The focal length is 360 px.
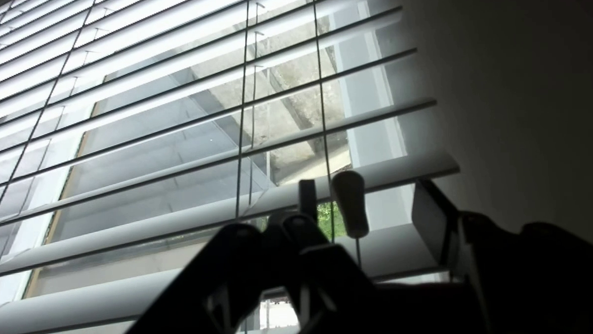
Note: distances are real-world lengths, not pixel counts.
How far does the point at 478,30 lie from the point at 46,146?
40.2 centimetres

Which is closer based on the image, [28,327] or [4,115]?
[28,327]

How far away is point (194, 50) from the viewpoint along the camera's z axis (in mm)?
337

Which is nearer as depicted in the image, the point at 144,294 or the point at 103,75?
the point at 144,294

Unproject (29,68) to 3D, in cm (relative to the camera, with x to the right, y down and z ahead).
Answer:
(-33.6, -12.4, 45.7)

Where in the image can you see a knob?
[350,203]

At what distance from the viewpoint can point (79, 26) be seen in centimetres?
48.1

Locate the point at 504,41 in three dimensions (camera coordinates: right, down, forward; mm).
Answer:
(146, -88, 254)

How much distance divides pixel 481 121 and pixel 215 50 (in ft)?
0.762

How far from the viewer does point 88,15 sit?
0.476 metres

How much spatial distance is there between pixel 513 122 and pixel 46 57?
1.767 ft

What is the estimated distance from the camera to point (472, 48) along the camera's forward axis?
25.8 cm

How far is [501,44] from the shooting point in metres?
0.254

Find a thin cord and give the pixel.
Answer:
[358, 253]

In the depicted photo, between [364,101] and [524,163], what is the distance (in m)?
0.113

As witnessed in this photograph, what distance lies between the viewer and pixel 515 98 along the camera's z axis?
0.233 m

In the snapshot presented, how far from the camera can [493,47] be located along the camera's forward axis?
25.4 cm

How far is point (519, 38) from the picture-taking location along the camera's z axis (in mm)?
253
